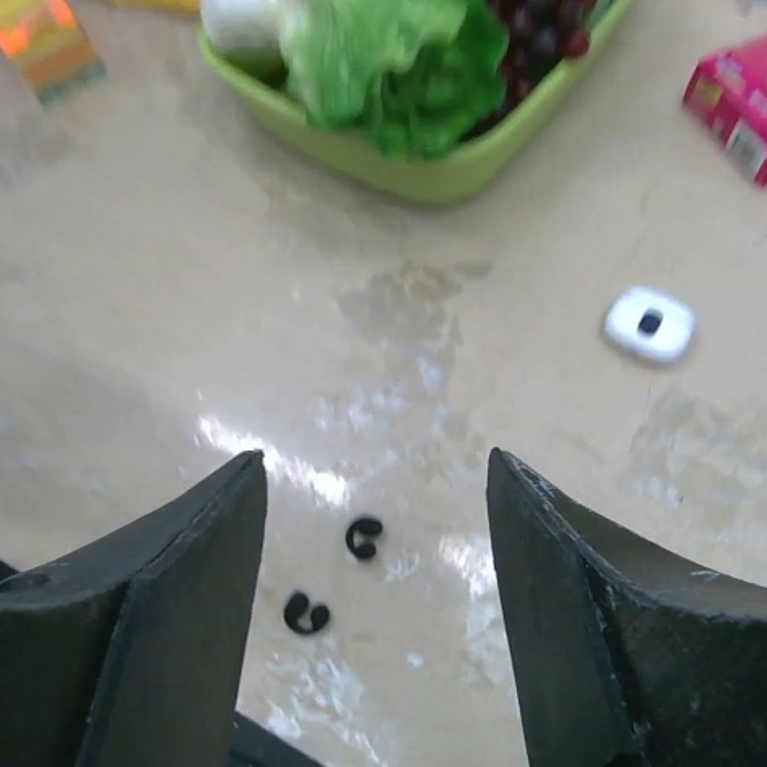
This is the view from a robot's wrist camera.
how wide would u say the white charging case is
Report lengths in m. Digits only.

0.054

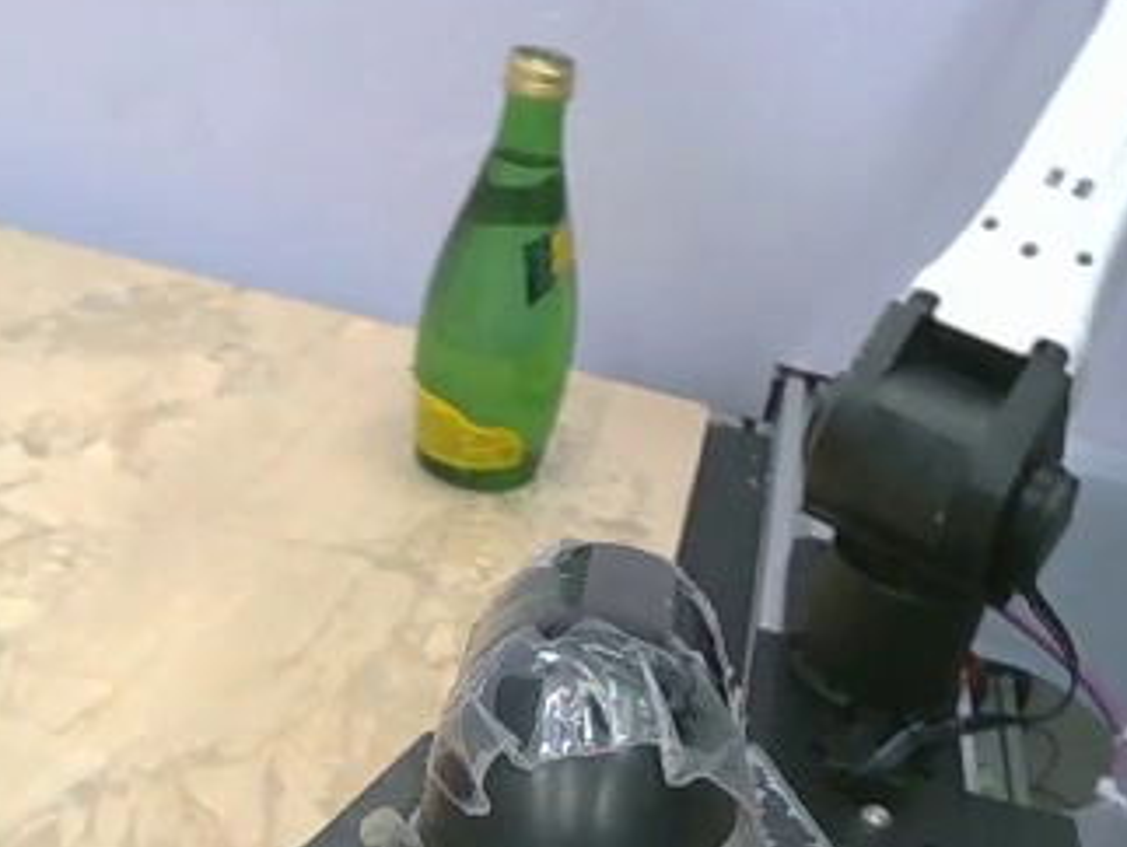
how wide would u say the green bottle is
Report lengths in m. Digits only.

0.058

